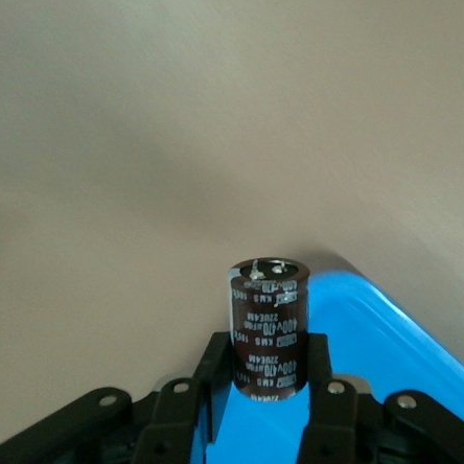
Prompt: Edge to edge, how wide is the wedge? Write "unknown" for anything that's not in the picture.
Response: unknown

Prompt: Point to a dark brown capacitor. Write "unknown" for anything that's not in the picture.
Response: x=268, y=323

